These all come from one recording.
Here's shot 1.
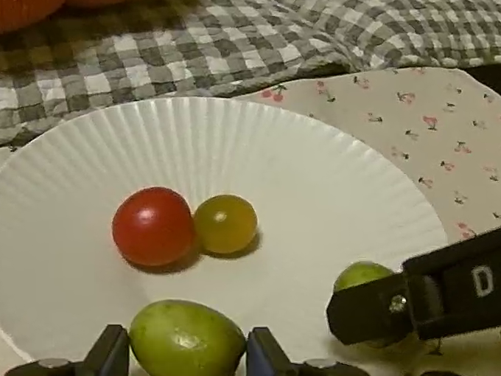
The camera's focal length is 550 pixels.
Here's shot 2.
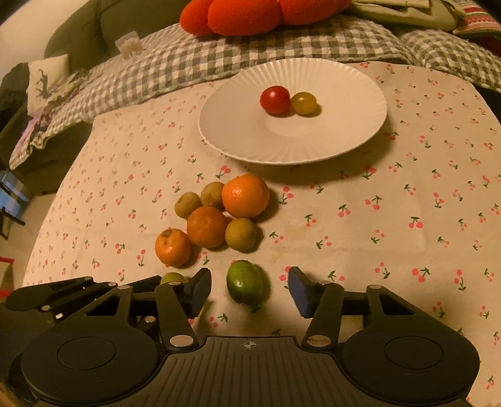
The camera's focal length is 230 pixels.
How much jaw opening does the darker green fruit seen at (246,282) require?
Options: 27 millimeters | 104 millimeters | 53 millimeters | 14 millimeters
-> 27 millimeters
